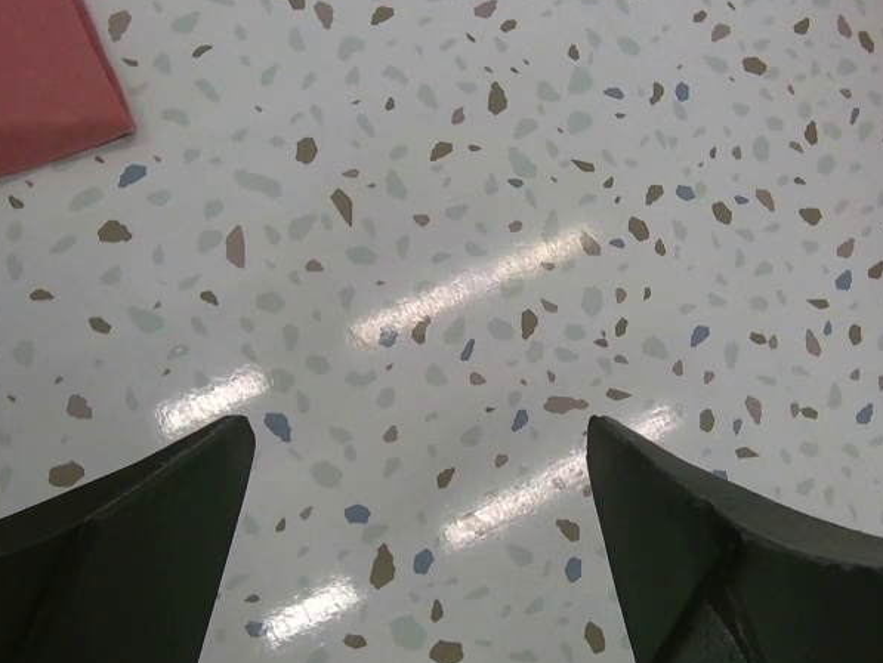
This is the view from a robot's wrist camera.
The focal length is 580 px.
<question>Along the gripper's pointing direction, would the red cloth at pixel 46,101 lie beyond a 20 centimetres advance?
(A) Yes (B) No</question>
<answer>(A) Yes</answer>
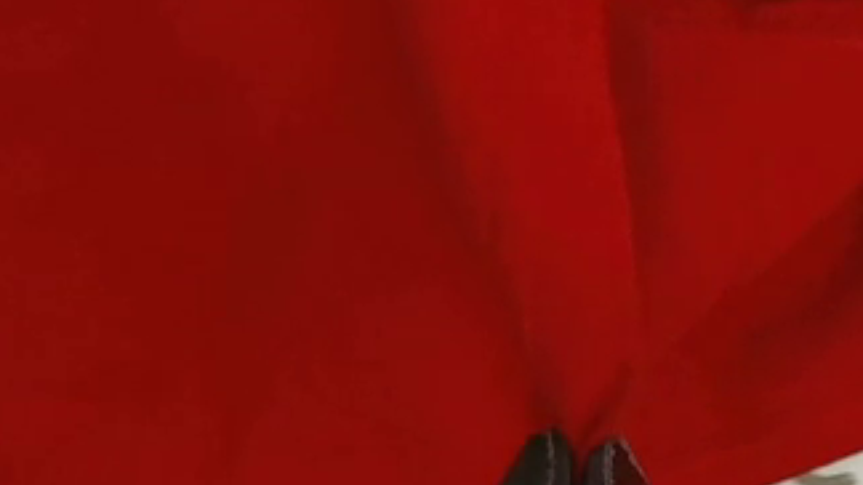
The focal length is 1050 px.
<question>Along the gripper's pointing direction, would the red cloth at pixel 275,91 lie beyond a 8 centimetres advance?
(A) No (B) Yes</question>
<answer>(B) Yes</answer>
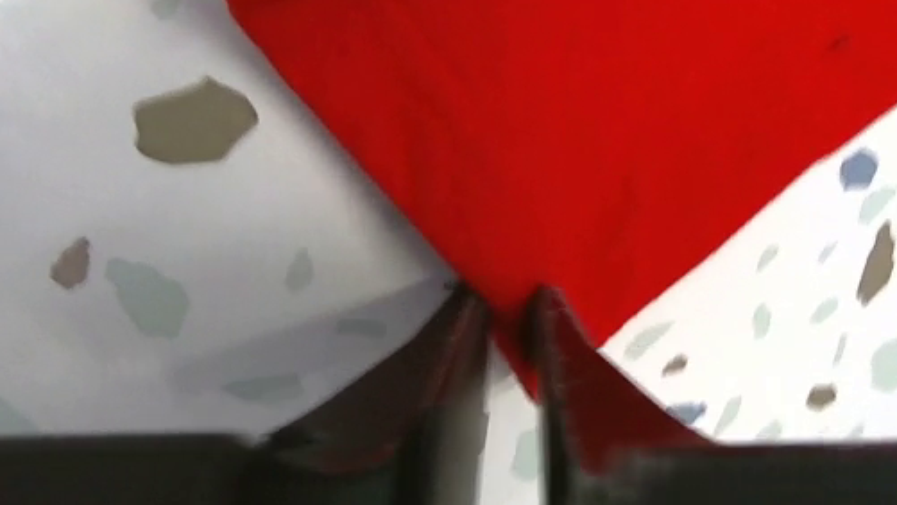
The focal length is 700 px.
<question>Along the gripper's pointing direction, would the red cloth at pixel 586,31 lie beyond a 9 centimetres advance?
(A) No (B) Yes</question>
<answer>(A) No</answer>
